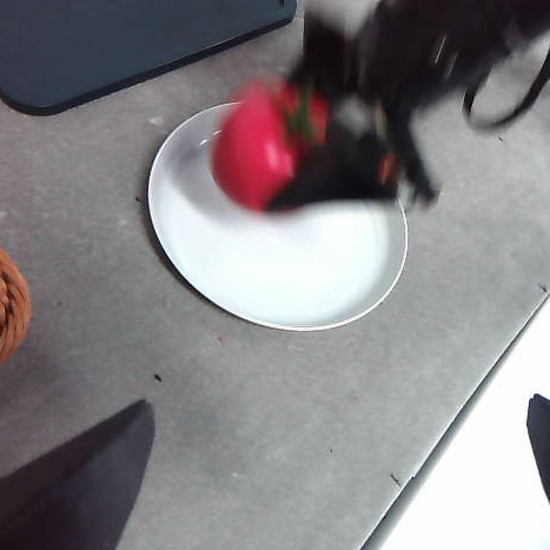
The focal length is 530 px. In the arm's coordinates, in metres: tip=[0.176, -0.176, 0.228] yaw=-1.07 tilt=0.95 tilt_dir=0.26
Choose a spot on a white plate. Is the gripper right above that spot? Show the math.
White plate: pixel (311, 267)
Spot straight below the gripper: (227, 529)
Offset right in the picture ≈ 0.039 m
Offset up in the picture ≈ 0.169 m
Picture right, in the arm's axes = (cos(yaw), sin(yaw)) = (cos(-1.07), sin(-1.07)) = (0.480, -0.877)
Picture up, in the arm's axes = (-sin(yaw), cos(yaw)) = (0.877, 0.480)
Move = offset right × picture right + offset up × picture up = 0.039 × (0.480, -0.877) + 0.169 × (0.877, 0.480) = (0.167, 0.047) m
Target = tip + move = (0.176, -0.176) + (0.167, 0.047) = (0.343, -0.129) m
Distance to move = √(0.167² + 0.047²) = 0.173 m
Lined up (within 0.02 m)? 0.173 ≥ 0.02, so no
